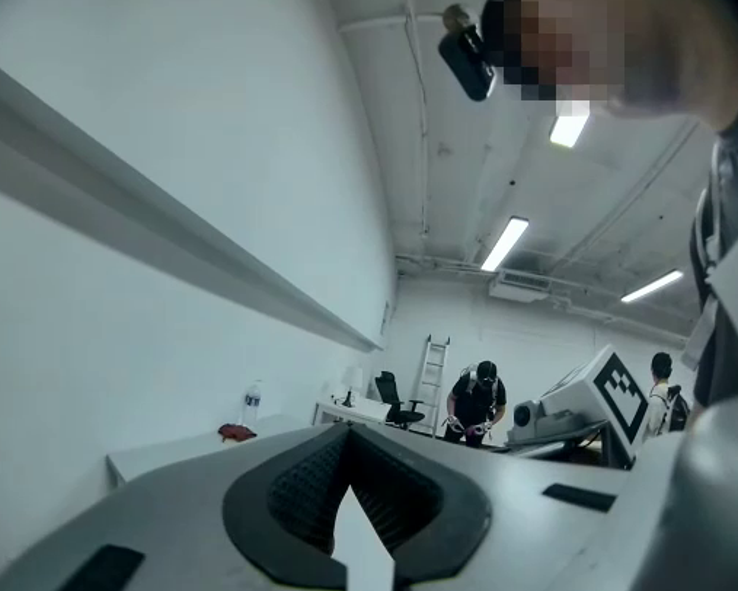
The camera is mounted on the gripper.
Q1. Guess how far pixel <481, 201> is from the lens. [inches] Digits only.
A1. 97

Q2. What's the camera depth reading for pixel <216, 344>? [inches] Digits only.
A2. 26

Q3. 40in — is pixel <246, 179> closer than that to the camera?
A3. yes

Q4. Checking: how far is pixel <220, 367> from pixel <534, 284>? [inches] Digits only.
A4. 174

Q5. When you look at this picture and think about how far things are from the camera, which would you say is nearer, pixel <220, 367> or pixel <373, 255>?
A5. pixel <220, 367>

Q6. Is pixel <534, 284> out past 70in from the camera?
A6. yes

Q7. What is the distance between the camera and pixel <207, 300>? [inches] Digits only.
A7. 24

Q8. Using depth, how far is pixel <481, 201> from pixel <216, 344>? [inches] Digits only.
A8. 115

